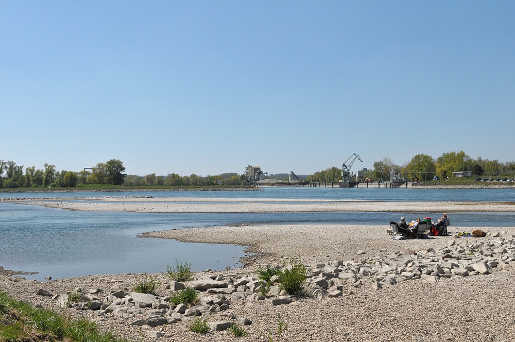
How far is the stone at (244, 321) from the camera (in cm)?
789.1
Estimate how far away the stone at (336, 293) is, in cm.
950.8
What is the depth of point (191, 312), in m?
8.641
